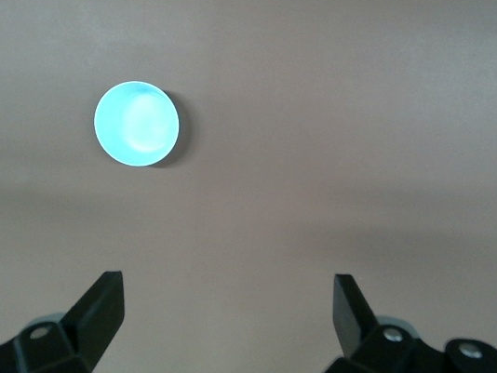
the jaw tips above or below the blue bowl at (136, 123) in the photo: below
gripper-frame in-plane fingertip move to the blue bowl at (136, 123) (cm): left 17, up 6
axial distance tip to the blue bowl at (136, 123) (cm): 39
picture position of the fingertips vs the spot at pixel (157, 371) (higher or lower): higher
